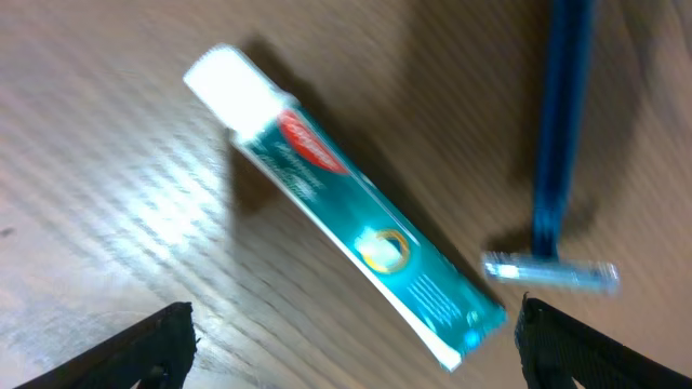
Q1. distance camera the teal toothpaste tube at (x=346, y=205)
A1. Approx. 11.3 cm

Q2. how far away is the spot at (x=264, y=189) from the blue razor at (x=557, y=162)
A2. Approx. 10.7 cm

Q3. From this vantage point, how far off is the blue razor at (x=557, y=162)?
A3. Approx. 12.7 cm

